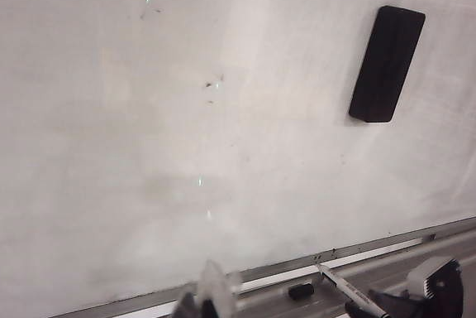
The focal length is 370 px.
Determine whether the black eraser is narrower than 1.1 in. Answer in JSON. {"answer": false}
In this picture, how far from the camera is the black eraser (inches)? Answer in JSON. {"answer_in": 16.2}
